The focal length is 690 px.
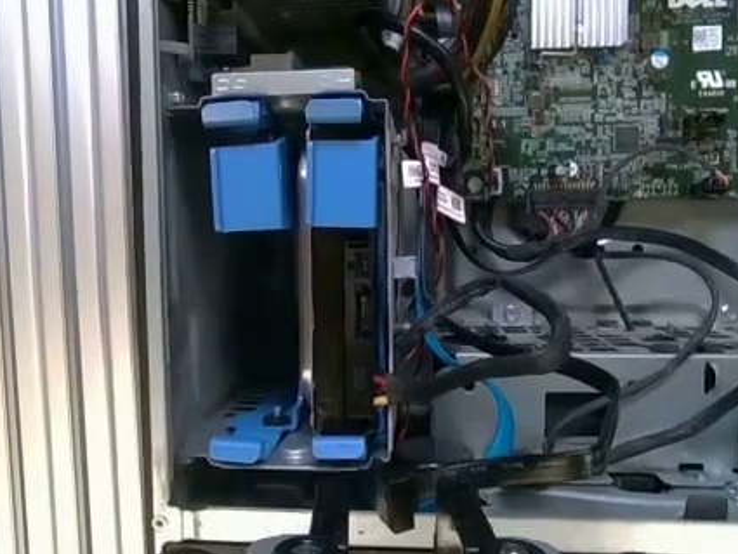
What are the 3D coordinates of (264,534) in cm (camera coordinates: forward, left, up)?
(20.1, 3.1, -7.7)

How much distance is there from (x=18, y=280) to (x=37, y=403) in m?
0.070

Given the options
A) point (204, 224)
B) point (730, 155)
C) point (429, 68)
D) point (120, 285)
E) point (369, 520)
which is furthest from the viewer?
point (120, 285)

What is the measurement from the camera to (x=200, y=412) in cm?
24.5

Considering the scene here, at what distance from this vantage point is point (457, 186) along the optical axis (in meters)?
0.332

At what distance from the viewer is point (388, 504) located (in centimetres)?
17.3

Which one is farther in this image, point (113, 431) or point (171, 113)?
point (113, 431)

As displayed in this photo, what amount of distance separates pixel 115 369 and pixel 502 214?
0.225 meters

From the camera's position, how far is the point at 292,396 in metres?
0.283

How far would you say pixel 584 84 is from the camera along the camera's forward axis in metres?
0.337

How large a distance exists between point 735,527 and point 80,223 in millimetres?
333

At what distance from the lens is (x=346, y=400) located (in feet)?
0.707

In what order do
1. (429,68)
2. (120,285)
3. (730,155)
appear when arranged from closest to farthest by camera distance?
(429,68)
(730,155)
(120,285)

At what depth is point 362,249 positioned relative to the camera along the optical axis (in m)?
0.215

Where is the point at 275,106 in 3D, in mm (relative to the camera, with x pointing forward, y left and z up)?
(216, 29, 53)

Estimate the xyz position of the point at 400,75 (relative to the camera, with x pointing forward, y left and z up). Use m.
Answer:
(0.287, -0.013, 0.083)

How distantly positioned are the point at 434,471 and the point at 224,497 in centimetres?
7.2

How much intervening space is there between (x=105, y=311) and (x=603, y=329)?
26.3 cm

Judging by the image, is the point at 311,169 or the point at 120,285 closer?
the point at 311,169

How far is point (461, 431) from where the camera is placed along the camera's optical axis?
0.268 metres

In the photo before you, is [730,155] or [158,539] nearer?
[158,539]

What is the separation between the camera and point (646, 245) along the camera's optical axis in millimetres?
351

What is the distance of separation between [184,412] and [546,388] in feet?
0.443
